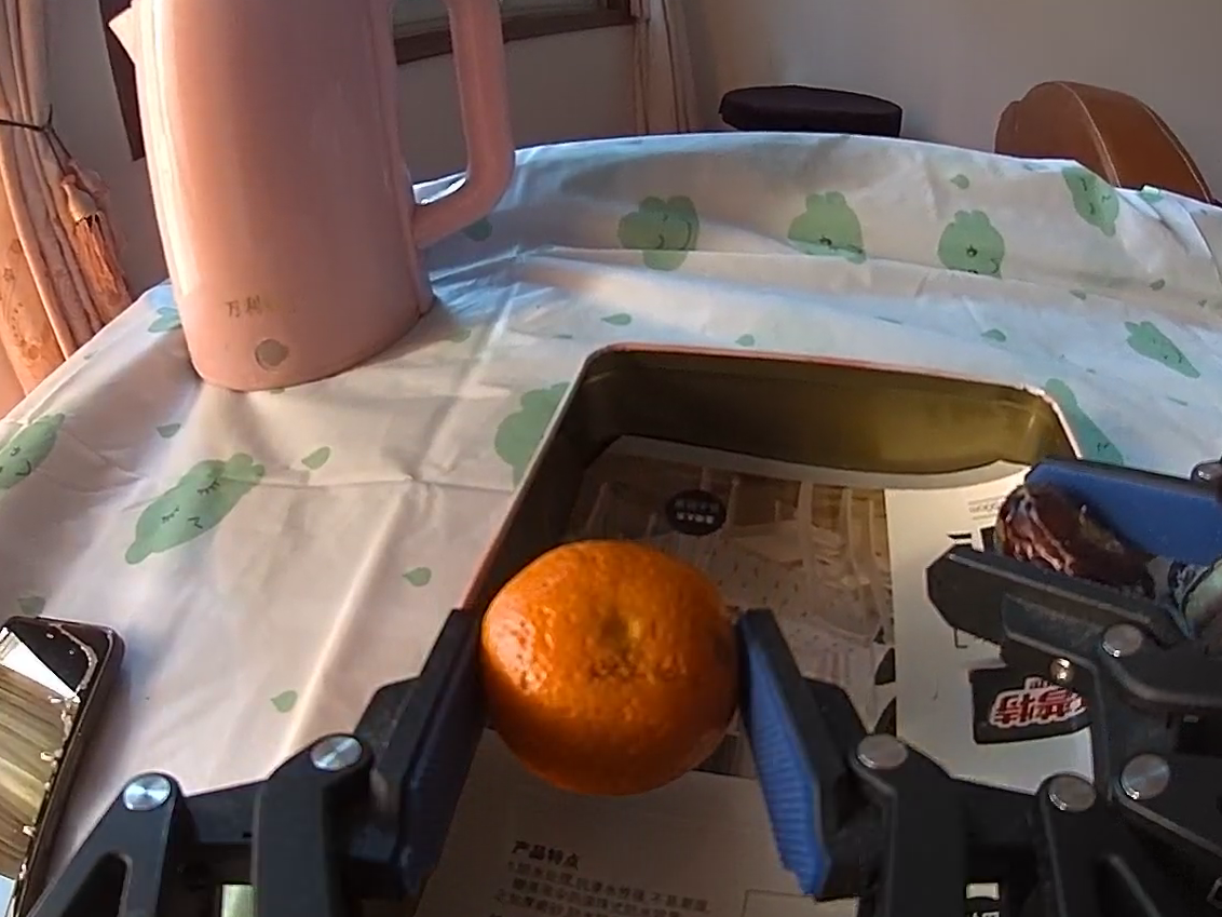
Of the statements the dark fruit near (1056, 537) is nearer or the pink kettle is nearer, regarding closeness to the lens, which one is an error? The pink kettle is nearer.
Seen from the camera, does reaching the orange mandarin near (608, 661) from its left put the hand between the dark fruit near (1056, 537) and the orange mandarin near (608, 661)? No.
Sweeping across the picture rightward, which of the pink kettle or the orange mandarin near (608, 661) gets touched last? The orange mandarin.
If the dark fruit near (1056, 537) drifted to the right in the image and the pink kettle didn't move, would the two get closer horizontally? No.
Going from the bottom of the image toward the top, which do you get to later: the orange mandarin near (608, 661) or the pink kettle? The pink kettle.
